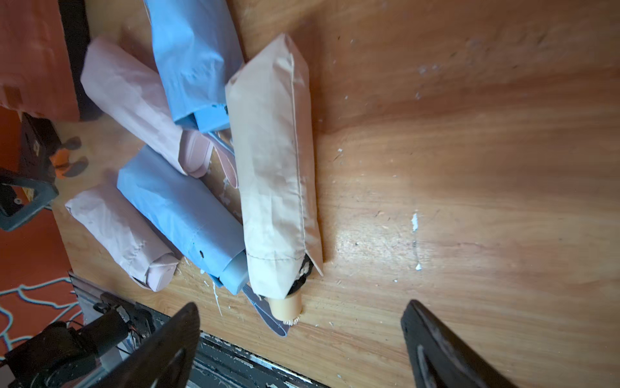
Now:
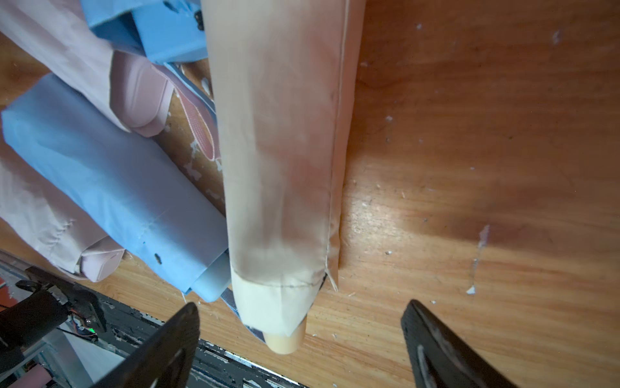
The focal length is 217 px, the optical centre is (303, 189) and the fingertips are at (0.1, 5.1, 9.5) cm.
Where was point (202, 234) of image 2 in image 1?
[229, 237]
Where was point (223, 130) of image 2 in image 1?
[238, 166]
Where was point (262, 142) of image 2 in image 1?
[257, 169]
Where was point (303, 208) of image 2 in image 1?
[284, 206]
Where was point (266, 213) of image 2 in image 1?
[262, 210]
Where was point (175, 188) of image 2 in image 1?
[213, 208]
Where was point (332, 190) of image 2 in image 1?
[301, 195]
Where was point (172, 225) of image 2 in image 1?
[211, 231]
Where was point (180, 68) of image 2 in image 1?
[217, 133]
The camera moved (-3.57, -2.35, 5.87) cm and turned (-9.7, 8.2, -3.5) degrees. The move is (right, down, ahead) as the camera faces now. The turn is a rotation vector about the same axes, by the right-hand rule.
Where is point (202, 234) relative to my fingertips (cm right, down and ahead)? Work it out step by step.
In image 1: (229, 237)
Lens distortion: small
Without the rotation = (229, 237) rotated by (9.7, -8.2, 3.5) degrees = (192, 196)
Shift in y = 196 − 234 = -38 px
Pixels from centre = 196 − 189 = 7 px
Depth = (focal length × move down − pixels from centre × move ahead) / shift = (217 × (-2.35) − 7 × 5.87) / (-38) = (-509.95 − 41.09) / (-38) = -551.04 / (-38) = 14.5 cm
Right of the camera ≈ -6.7 cm
Down from the camera ≈ 2.8 cm
From the fingertips = (right, down, depth) − fingertips = (-6.7, 2.8, 14.5) − (0.1, 5.1, 9.5) = (-6.8, -2.3, 5.0) cm
Between the fingers? no
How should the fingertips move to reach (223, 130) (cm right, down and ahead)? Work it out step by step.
In image 1: (238, 166)
Lens distortion: small
Without the rotation = (238, 166) rotated by (9.7, -8.2, 3.5) degrees = (202, 120)
Shift in x = 202 − 223 = -21 px
Pixels from centre = 202 − 303 = -101 px
Depth = (focal length × move right − pixels from centre × move ahead) / shift = (217 × (-3.57) − (-101) × 5.87) / (-21) = (-774.69 − (-592.87)) / (-21) = -181.82 / (-21) = 8.7 cm
Right of the camera ≈ -3.2 cm
Down from the camera ≈ -2.2 cm
From the fingertips = (right, down, depth) − fingertips = (-3.2, -2.2, 8.7) − (0.1, 5.1, 9.5) = (-3.3, -7.3, -0.8) cm
Between the fingers? no
